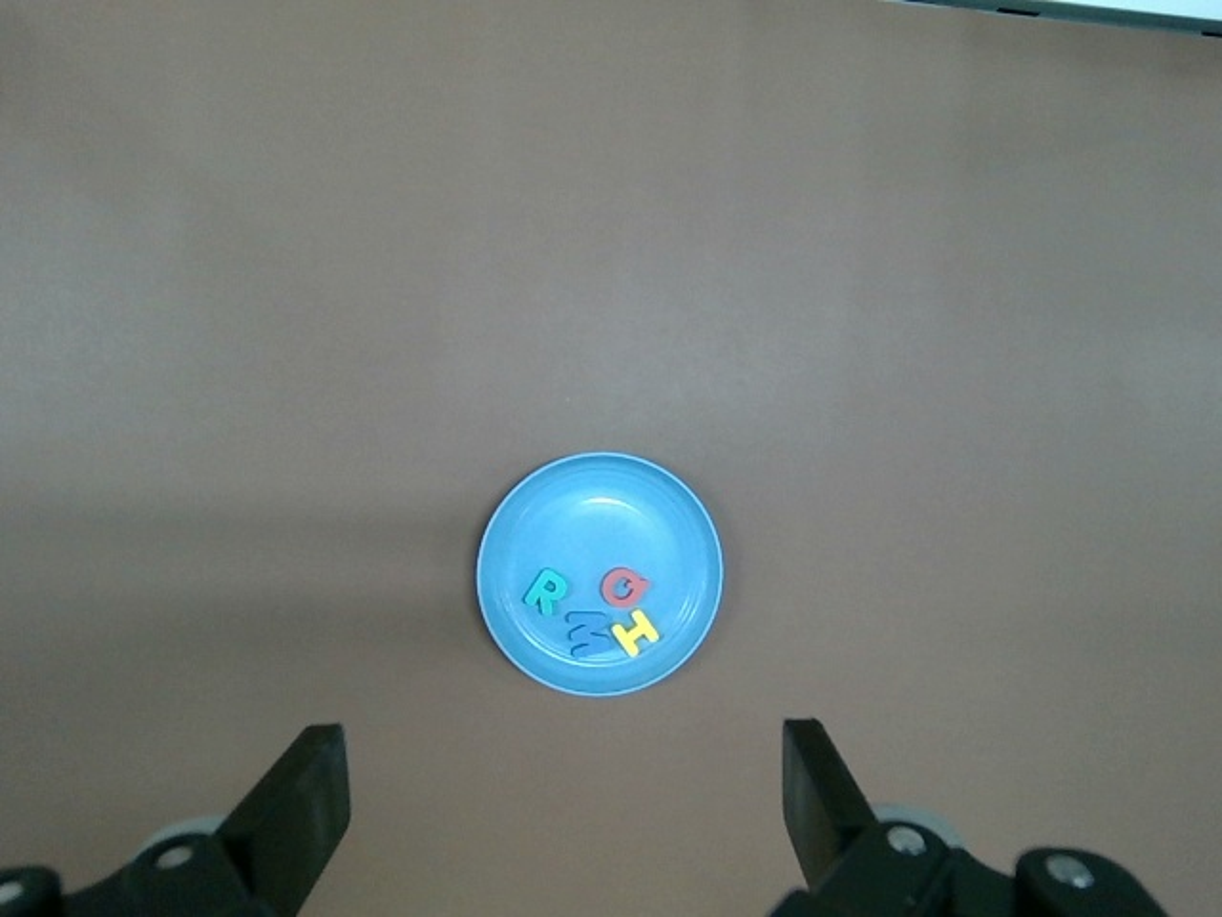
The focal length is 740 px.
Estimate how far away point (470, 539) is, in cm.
60.3
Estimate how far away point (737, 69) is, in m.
0.603
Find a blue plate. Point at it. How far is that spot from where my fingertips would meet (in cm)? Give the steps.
Where the fingertips would meet: pixel (566, 730), depth: about 16.4 cm
Blue plate: pixel (600, 553), depth: about 61.0 cm
Ahead = object depth - fingertip depth = 61.0 - 16.4 = 44.6 cm
Right of the fingertips: about -0.1 cm
Down from the fingertips: about 1.6 cm
Distance = sqrt(ahead^2 + right^2 + down^2) = sqrt(44.6^2 + (-0.1)^2 + 1.6^2) = 44.6 cm
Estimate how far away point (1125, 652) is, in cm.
66.0
